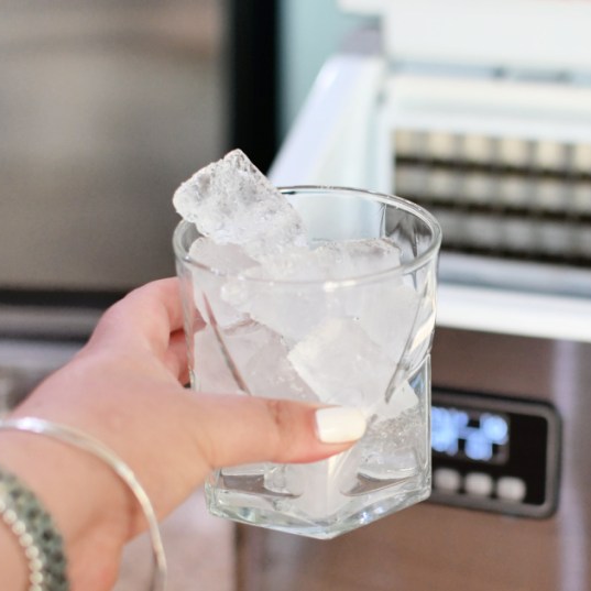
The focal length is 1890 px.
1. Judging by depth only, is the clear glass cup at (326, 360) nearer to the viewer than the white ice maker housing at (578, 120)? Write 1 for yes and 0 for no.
1
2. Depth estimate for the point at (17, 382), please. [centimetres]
~119.7 centimetres
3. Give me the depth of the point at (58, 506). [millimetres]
~576 millimetres
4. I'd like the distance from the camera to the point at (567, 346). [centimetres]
~87.0 centimetres
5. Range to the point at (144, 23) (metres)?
~1.107 metres
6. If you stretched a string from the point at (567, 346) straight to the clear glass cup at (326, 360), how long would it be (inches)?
~11.4 inches
